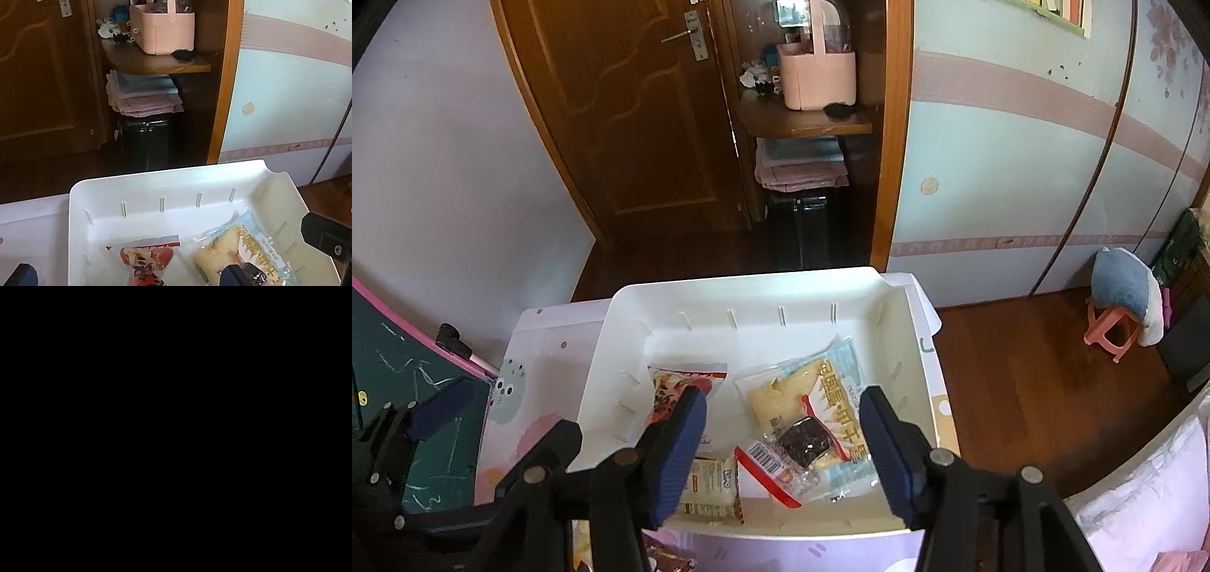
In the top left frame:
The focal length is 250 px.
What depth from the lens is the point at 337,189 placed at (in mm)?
1450

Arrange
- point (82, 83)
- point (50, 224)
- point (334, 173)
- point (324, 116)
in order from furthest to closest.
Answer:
point (334, 173)
point (82, 83)
point (324, 116)
point (50, 224)

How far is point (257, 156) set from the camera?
108.2cm

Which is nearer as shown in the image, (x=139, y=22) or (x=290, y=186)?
(x=290, y=186)

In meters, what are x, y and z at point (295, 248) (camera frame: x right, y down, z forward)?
(0.184, 0.142, 0.324)

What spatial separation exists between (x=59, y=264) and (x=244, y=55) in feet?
2.411

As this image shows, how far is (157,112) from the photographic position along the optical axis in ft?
3.458

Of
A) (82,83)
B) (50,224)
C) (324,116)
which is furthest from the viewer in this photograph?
(82,83)

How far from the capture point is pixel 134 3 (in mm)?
1059

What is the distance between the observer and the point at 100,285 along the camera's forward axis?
0.287 meters

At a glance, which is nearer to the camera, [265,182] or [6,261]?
[6,261]

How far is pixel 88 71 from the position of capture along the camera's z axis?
1.187 metres

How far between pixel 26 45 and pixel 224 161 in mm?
1036

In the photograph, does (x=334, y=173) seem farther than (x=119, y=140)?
Yes

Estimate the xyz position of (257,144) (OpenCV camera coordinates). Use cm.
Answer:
(34.0, -0.5, 102.7)

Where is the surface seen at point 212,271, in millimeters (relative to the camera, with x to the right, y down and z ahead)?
(52, 161, 295)

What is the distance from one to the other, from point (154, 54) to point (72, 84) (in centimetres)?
58.0

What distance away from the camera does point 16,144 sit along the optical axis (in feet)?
4.212

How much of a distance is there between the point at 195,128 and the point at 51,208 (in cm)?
70.1

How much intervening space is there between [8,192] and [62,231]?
1.102m

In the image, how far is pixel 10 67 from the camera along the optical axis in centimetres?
102.5

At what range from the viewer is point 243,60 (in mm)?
751

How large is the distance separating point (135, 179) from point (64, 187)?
3.449ft
